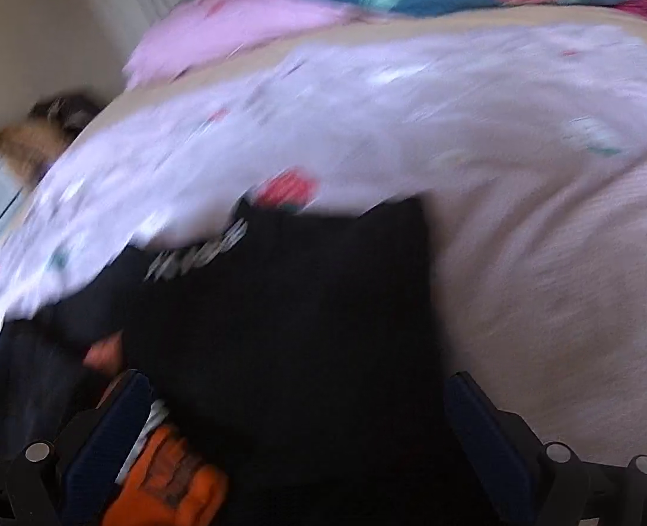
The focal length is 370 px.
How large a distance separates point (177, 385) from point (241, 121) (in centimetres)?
37.9

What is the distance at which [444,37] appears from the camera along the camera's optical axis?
1.552 feet

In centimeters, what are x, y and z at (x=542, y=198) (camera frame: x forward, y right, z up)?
(22.7, 15.9, 4.7)

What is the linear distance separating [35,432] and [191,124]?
1.551 feet

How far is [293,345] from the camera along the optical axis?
20.4cm

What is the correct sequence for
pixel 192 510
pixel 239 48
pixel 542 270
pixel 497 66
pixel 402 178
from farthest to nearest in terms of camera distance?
pixel 239 48 > pixel 497 66 > pixel 402 178 > pixel 542 270 > pixel 192 510

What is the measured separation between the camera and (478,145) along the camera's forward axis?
0.292m

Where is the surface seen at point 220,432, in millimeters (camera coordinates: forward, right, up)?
(179, -56, -93)

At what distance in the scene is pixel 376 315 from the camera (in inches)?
7.61

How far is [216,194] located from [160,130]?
0.293m

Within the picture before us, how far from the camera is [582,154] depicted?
244mm

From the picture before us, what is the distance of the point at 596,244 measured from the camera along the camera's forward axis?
7.54 inches

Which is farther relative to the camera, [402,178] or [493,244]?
[402,178]

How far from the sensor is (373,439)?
152mm

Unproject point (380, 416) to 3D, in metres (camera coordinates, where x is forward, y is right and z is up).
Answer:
(0.158, 0.027, -0.071)

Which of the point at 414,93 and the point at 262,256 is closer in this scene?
the point at 262,256

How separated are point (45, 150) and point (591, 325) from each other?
1.963 m

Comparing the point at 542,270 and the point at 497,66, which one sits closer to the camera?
the point at 542,270

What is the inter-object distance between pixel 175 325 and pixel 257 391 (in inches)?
3.63

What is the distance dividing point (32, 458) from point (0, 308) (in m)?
0.493

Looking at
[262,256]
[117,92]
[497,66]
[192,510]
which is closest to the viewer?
[192,510]

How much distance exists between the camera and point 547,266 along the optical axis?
198 millimetres

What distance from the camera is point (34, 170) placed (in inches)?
49.39
